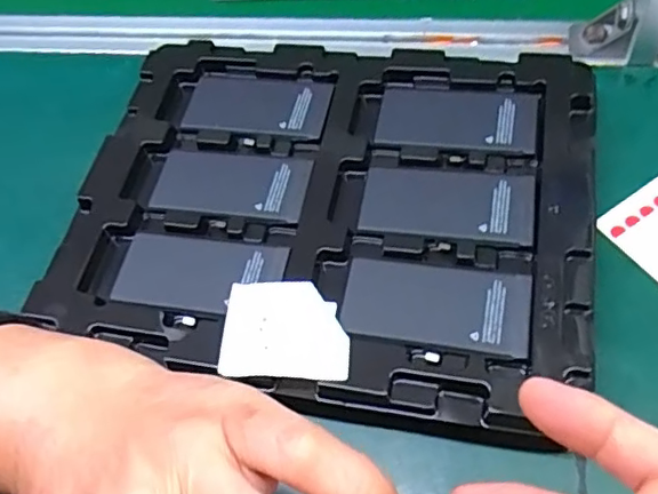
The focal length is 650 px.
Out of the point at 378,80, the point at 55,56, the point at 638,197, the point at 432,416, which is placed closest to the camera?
the point at 432,416

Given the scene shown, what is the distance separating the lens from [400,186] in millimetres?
352

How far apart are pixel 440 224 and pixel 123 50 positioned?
11.29 inches

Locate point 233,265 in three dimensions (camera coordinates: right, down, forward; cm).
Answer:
(-4.9, 1.0, 33.1)

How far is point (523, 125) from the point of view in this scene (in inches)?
14.20

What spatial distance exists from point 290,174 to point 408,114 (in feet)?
0.26

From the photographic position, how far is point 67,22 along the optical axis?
0.50m

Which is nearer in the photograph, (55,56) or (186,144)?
(186,144)

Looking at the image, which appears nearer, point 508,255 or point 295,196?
point 508,255

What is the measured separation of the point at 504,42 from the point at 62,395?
14.14 inches

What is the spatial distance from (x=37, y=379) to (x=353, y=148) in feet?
0.70

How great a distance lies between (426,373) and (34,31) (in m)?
0.41

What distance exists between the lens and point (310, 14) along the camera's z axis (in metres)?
0.47

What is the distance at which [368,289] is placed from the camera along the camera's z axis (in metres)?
0.32

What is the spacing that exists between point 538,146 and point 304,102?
138mm

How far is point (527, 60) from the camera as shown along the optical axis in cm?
38.0

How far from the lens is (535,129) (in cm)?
36.0

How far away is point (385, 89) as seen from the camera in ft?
1.29

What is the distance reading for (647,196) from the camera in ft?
1.17

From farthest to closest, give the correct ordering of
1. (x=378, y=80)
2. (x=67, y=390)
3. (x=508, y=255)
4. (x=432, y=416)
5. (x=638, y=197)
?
1. (x=378, y=80)
2. (x=638, y=197)
3. (x=508, y=255)
4. (x=432, y=416)
5. (x=67, y=390)

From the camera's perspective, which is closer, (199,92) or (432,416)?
(432,416)

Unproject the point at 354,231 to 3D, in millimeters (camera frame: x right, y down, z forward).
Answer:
(13, -8, 340)

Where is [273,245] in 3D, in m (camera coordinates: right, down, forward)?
(-0.029, -0.001, 0.343)
